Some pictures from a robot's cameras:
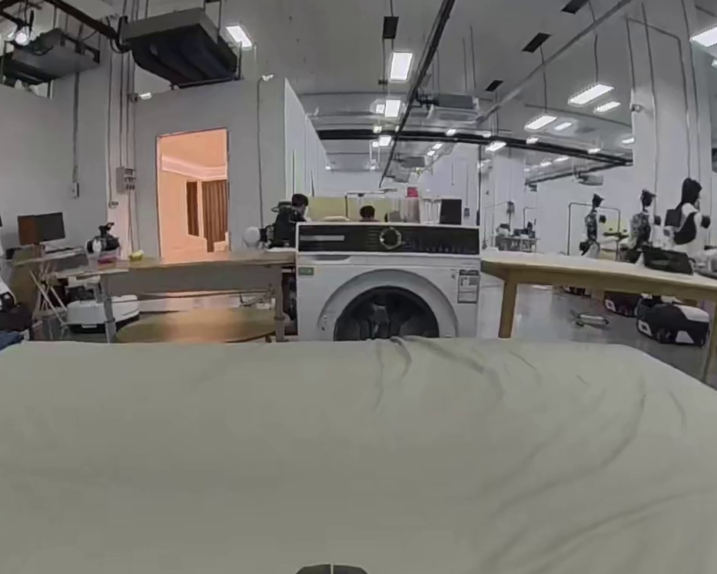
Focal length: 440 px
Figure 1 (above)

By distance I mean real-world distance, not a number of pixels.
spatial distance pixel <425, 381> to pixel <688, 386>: 0.56 m
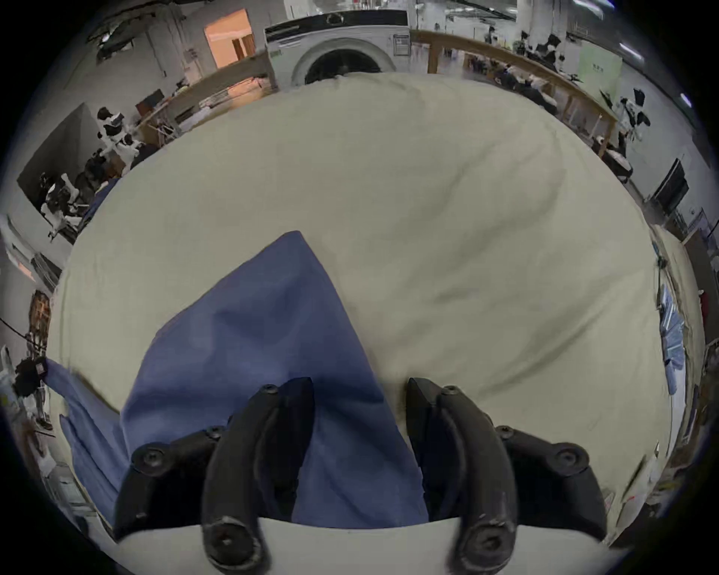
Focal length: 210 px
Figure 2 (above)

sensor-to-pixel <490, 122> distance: 0.21 m
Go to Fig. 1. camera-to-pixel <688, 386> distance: 0.72 m
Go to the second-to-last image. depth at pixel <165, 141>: 6.35 m
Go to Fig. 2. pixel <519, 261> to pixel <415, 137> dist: 0.16 m
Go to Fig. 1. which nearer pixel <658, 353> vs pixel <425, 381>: Pixel <425, 381>
